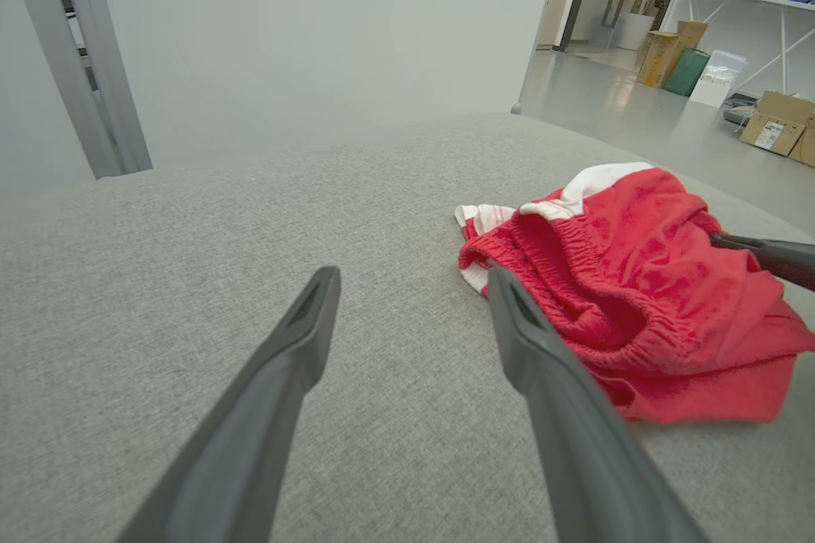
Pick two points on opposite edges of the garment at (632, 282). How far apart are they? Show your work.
Actual size ≈ 15.6 cm
Edges: (536, 200), (780, 408)
Size in the image = sqrt((780 - 536)^2 + (408 - 200)^2) = 321 px
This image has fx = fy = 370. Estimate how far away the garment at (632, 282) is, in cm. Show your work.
Depth = focal length * actual size / size in the image = 370 * 15.6 / 321 = 18.0 cm
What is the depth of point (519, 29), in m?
0.944
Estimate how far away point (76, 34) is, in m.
0.417
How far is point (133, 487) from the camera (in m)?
0.114
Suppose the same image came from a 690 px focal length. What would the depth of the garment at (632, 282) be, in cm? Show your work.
Depth = focal length * actual size / size in the image = 690 * 15.6 / 321 = 33.5 cm
